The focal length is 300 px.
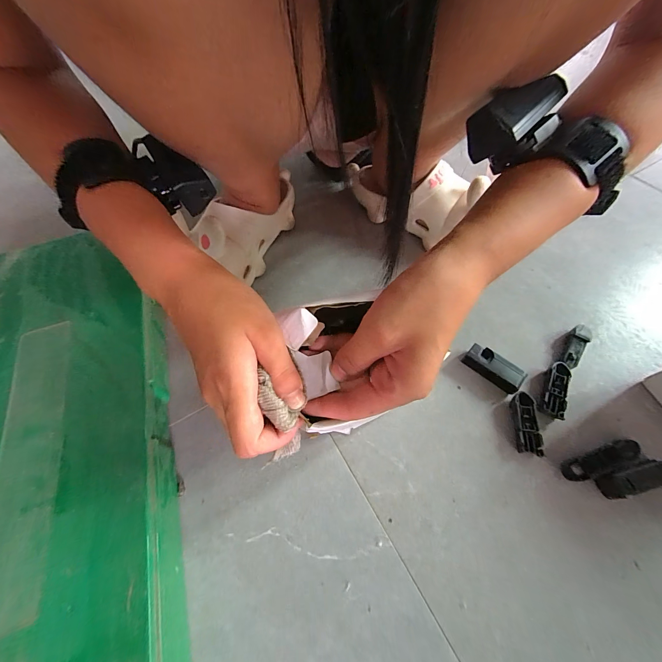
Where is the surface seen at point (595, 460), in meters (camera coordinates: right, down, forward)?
(0.237, 0.116, 0.272)

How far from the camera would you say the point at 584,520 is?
0.850 ft

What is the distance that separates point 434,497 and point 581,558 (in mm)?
119

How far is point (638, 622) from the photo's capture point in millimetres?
224

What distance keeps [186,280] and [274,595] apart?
25.2 centimetres

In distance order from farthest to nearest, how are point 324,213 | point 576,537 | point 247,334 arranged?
point 324,213 > point 576,537 > point 247,334

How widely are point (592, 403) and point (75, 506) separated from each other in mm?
469

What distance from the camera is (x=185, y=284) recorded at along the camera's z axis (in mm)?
200

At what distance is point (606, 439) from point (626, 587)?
0.370ft

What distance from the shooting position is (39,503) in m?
0.234

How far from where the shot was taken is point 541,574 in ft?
0.798

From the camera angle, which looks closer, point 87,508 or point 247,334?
point 247,334

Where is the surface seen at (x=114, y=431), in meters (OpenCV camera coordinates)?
(-0.188, 0.087, 0.262)

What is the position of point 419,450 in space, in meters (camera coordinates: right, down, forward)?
(0.085, 0.115, 0.290)

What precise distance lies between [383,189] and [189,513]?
17.64 inches

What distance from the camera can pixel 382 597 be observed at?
0.237 metres

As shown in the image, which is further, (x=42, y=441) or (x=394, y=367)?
(x=42, y=441)

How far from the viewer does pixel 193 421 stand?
31.4cm

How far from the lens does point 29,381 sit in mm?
288

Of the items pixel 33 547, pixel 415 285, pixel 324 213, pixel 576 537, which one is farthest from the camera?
pixel 324 213

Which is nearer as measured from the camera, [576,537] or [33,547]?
[33,547]

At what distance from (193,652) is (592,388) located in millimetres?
421

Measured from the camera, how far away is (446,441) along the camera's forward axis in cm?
29.3
